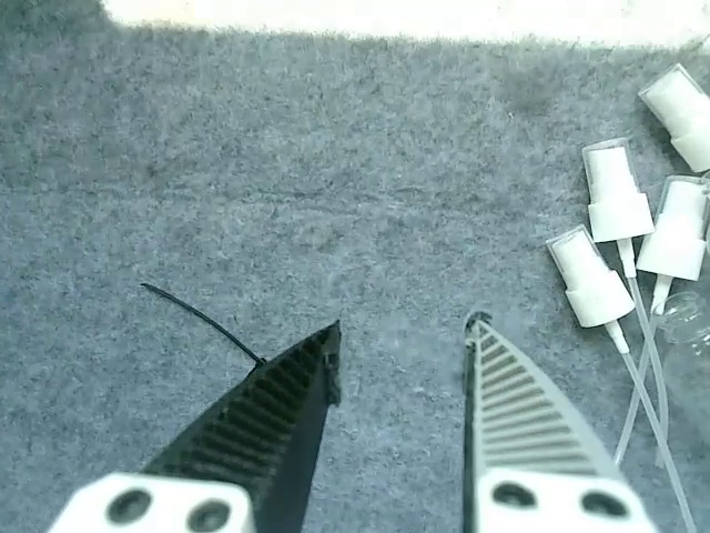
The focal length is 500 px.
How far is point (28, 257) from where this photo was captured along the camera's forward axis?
277 millimetres

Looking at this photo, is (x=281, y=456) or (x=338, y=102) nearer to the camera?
(x=281, y=456)

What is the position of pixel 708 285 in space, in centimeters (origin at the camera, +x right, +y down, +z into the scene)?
(15.3, 0.9, 21.7)

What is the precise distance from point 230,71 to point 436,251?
134 mm

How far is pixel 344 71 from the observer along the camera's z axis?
237 mm

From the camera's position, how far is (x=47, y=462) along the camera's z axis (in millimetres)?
289

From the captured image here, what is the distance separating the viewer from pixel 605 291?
0.214 metres

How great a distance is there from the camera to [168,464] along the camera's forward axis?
3.37 inches

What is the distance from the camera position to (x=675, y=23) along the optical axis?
20.9 centimetres

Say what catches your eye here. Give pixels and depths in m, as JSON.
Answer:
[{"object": "grey carpet", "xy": [276, 167], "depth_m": 0.247}]

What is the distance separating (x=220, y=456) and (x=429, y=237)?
166 mm

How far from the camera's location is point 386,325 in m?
0.244

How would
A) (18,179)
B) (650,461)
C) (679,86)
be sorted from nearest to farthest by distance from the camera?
(679,86) → (650,461) → (18,179)

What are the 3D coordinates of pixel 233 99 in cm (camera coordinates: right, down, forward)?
(-5.9, -8.2, 24.8)

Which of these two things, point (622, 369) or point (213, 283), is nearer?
point (622, 369)

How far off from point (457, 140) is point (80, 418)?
25.2 cm

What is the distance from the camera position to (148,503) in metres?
0.075

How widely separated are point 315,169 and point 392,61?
6.1 cm
